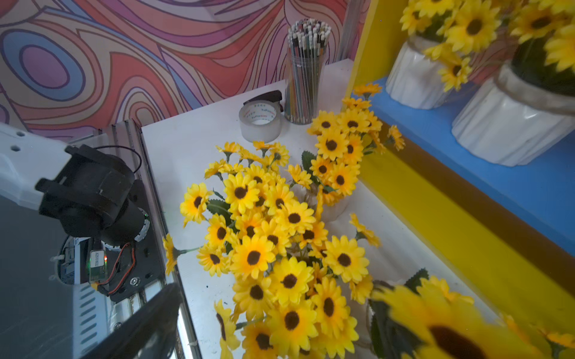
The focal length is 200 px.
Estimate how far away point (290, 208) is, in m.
0.20
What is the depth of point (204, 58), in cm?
52.6
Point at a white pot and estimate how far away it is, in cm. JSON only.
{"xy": [516, 118], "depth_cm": 21.1}
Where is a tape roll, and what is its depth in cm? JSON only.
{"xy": [260, 115], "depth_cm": 51.7}
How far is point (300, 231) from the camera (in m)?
0.19
